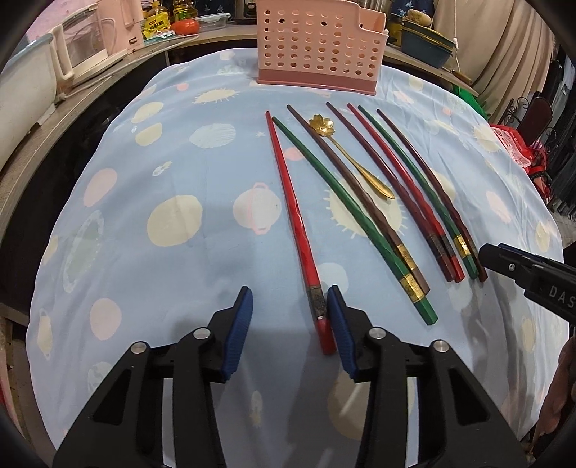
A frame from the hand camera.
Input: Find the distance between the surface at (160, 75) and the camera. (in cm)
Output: ~30.2 centimetres
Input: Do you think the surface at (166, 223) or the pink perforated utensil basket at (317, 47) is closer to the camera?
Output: the surface at (166, 223)
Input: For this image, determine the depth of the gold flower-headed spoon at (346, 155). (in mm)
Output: ~193 millimetres
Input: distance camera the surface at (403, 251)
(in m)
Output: ~0.141 metres
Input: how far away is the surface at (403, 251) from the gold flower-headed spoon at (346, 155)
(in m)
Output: ~0.104 metres
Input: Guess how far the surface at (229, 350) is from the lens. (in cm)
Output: ~7.2 centimetres
